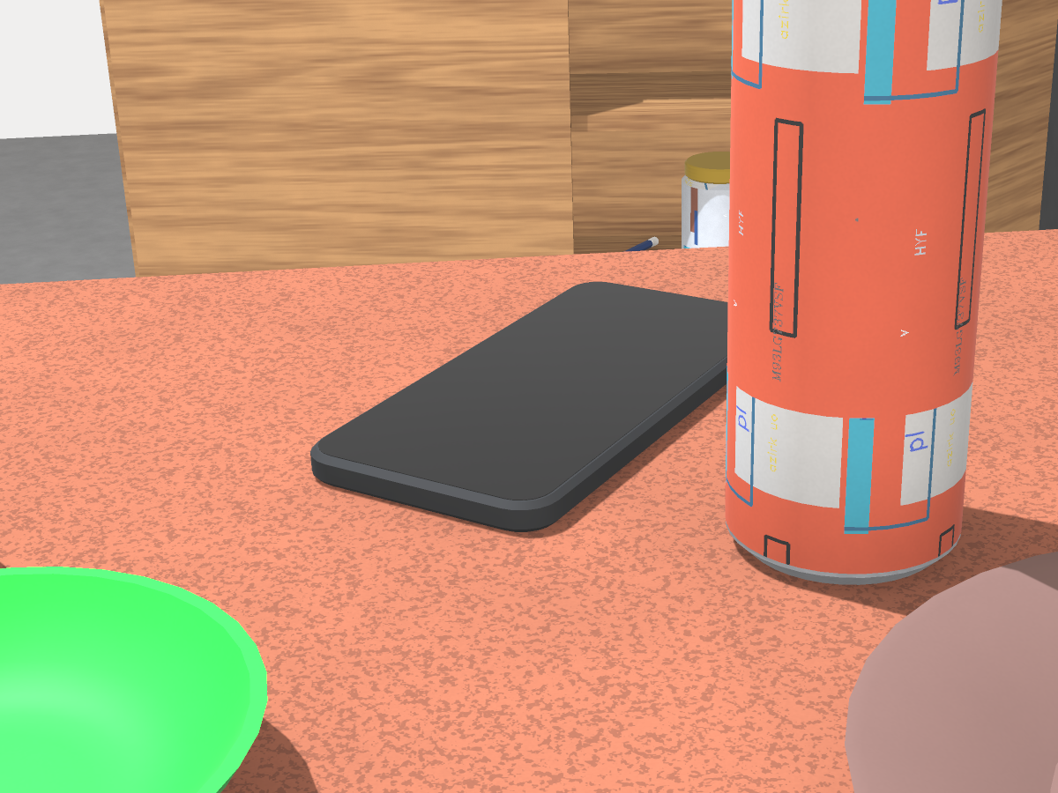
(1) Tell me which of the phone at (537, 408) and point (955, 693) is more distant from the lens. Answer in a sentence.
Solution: I'd go with the phone at (537, 408).
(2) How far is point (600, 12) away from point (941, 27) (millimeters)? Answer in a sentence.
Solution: They're about 1483 mm apart.
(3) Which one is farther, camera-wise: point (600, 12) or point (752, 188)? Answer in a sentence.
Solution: Point (600, 12) is further.
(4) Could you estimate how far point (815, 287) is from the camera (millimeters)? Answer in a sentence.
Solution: The depth is 337 mm.
